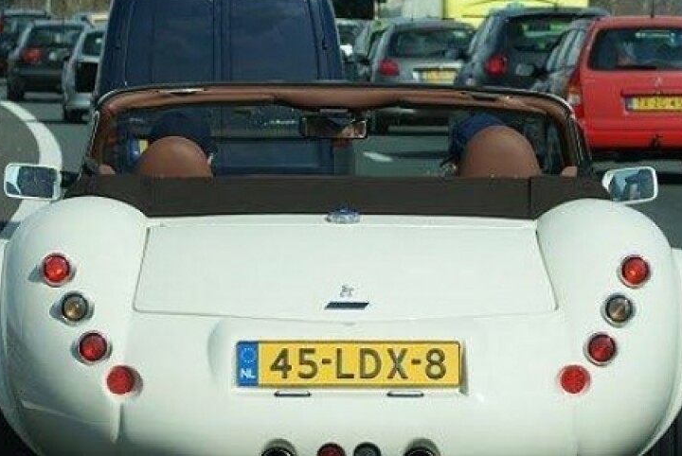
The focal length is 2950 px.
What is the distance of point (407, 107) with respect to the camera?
8.21 metres

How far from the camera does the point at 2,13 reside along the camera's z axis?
62201 mm

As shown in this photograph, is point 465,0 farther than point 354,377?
Yes

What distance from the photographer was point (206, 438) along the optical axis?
6.72m

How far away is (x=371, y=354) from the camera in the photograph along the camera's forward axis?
6.74 meters

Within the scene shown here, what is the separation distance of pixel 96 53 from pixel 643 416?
34.2 metres

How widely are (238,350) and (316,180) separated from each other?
79 centimetres

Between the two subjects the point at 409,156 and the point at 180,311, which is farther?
the point at 409,156

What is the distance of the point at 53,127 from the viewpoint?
37.2 m

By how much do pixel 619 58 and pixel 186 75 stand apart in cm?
1044

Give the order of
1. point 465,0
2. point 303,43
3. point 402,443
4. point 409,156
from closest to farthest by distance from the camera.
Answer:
point 402,443 < point 303,43 < point 409,156 < point 465,0

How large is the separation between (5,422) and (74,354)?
44 centimetres

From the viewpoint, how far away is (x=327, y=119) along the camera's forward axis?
8.13m

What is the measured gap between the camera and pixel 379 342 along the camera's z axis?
6744 millimetres

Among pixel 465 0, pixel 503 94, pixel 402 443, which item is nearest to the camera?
pixel 402 443

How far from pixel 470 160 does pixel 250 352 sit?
4.92 ft

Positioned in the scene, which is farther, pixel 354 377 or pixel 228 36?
pixel 228 36

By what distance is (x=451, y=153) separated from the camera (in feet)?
28.3

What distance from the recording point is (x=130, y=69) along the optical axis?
685 inches

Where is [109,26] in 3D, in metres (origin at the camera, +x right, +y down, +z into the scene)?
(-1.39, -1.21, 17.71)

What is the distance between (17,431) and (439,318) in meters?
1.08

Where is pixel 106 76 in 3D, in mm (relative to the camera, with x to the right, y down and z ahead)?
(-1386, -898, 17422)

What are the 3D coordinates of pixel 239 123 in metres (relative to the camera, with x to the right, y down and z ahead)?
(-0.42, -0.43, 12.08)
